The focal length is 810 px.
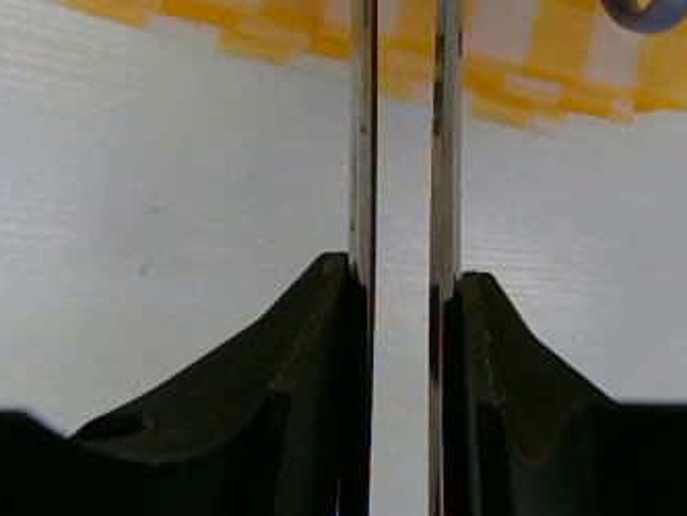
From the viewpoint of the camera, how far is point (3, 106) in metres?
0.288

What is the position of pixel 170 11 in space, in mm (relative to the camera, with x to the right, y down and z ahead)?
(-57, -81, 268)

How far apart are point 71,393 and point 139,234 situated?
0.254 ft

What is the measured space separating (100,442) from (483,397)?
38 mm

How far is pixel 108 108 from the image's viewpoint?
29.3cm

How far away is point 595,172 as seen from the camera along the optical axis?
341 mm

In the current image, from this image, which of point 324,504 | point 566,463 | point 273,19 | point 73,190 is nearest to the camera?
point 566,463

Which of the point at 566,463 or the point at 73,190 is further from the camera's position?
the point at 73,190

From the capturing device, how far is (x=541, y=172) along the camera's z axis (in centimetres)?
33.6

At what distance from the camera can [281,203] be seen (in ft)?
1.056

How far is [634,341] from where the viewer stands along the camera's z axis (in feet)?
1.283

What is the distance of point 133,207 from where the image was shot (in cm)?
31.4

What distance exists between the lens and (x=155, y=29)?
0.280 m

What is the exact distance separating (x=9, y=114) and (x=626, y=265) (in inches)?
10.38

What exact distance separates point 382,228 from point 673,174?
134 mm

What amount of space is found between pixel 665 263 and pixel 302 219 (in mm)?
175

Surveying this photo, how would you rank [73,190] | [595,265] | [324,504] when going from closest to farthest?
[324,504]
[73,190]
[595,265]

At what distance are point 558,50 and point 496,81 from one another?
0.026 metres

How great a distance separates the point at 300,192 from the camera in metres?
0.321

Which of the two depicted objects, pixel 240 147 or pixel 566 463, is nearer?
pixel 566 463

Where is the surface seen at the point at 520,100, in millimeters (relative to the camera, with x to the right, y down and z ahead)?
(69, -61, 308)

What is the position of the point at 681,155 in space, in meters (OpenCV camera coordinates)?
(0.150, -0.045, 0.344)

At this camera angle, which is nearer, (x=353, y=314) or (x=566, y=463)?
(x=566, y=463)
